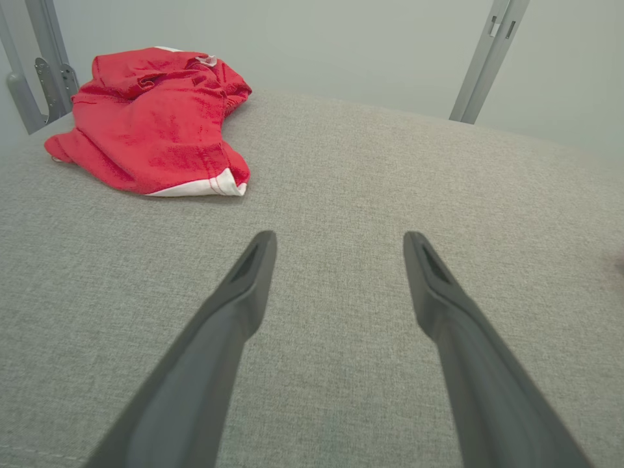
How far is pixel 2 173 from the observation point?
0.237 metres

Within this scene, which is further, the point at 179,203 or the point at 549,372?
the point at 179,203

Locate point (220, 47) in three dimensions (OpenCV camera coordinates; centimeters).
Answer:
(-18.9, -38.4, 64.2)

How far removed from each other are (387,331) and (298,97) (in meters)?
0.317

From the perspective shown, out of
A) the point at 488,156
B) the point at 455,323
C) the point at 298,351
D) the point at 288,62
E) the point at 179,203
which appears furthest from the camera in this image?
the point at 288,62

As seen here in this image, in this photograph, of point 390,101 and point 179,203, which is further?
point 390,101

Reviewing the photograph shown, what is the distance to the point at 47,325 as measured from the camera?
0.550 ft

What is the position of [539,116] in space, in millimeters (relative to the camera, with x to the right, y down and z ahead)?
(465, -241, 607)

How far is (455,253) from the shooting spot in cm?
22.9

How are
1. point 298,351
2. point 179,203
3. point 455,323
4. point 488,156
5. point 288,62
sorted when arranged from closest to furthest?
point 455,323 → point 298,351 → point 179,203 → point 488,156 → point 288,62

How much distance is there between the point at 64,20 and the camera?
2.138 ft

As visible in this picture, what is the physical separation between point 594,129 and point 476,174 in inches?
21.01

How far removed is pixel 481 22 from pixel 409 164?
1.445ft

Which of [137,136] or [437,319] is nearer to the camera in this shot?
[437,319]

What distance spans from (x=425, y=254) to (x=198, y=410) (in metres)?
0.070

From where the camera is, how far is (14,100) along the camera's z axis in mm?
619

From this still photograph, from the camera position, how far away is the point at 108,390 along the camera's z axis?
0.154 m

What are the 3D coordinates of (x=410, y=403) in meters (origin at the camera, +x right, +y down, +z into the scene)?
(0.051, 0.087, 0.162)

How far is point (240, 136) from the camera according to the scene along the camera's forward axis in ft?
1.004

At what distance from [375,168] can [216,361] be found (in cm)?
25.3

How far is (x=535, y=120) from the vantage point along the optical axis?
61.4 cm

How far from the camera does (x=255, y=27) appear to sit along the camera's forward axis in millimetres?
610

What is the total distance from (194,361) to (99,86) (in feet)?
1.221
